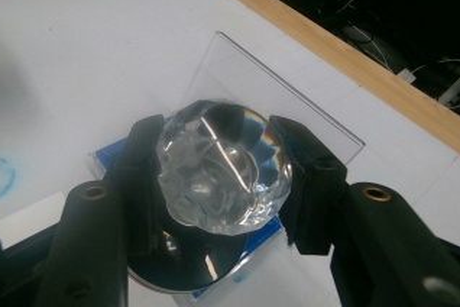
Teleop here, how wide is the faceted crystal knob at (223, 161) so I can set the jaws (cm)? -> 3.4 centimeters
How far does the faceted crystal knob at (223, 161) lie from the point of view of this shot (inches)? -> 3.2 inches
